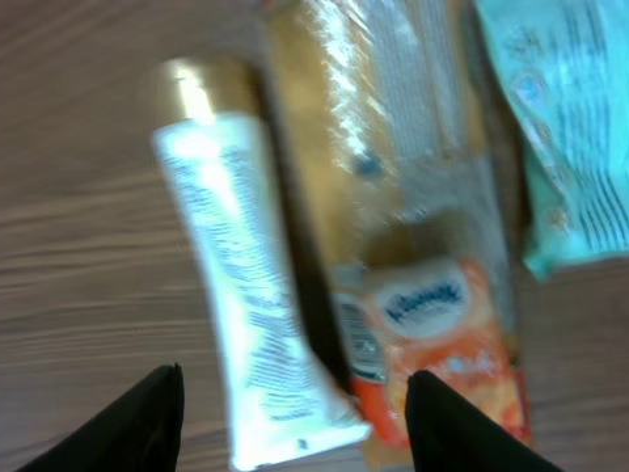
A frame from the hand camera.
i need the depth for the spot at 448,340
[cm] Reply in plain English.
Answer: The spot at 448,340 has a depth from the camera of 17.0cm.
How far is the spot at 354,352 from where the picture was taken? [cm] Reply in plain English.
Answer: The estimated depth of the spot at 354,352 from the camera is 21.1cm.
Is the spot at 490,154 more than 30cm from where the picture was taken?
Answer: Nope
